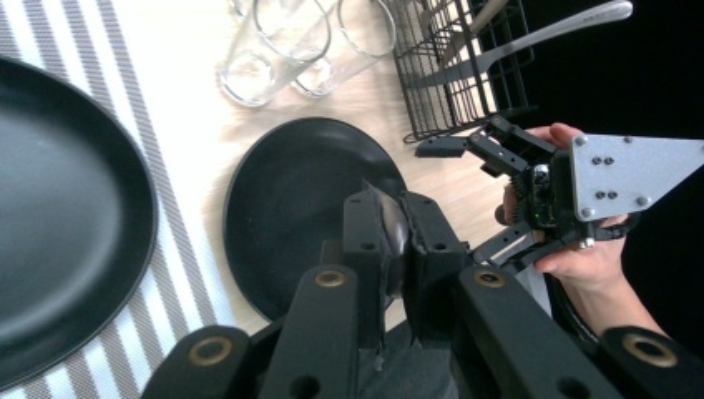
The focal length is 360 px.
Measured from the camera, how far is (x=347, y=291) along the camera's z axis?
0.067 meters

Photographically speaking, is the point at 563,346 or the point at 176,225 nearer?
the point at 563,346

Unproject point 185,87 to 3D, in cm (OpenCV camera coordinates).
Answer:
(-14.9, -10.0, 31.9)

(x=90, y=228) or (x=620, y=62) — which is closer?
(x=90, y=228)

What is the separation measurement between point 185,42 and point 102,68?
7.3cm

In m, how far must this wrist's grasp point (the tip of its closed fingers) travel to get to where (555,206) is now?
0.190

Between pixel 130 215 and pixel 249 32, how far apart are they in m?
0.162

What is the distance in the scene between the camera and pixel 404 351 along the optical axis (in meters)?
0.522

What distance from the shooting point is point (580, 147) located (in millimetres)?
224

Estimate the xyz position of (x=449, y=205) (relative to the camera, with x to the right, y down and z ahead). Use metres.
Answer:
(0.137, 0.008, 0.511)

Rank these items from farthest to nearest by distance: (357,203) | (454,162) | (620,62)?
1. (620,62)
2. (454,162)
3. (357,203)

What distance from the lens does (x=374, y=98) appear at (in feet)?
1.479

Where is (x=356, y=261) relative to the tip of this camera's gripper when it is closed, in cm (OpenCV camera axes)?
(-0.9, 0.6, -3.4)

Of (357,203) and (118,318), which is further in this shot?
(118,318)

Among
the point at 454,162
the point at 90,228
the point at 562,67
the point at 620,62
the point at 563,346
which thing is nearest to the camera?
the point at 563,346

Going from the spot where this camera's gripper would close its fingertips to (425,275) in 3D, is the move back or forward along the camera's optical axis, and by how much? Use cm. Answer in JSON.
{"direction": "back", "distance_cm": 3.4}

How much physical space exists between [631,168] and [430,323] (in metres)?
0.213

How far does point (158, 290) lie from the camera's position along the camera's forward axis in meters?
0.289

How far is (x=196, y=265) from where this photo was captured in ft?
1.011

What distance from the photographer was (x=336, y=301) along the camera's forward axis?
65mm

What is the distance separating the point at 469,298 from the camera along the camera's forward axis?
0.067 m

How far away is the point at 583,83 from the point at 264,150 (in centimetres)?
76.9

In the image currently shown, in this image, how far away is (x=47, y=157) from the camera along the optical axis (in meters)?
0.253

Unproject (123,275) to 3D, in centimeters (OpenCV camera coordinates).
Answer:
(-16.4, 5.4, 25.7)

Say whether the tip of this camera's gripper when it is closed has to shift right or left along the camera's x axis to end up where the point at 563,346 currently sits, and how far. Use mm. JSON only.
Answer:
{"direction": "right", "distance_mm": 22}

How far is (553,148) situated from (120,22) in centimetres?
36.3

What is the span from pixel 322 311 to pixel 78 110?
0.930 feet
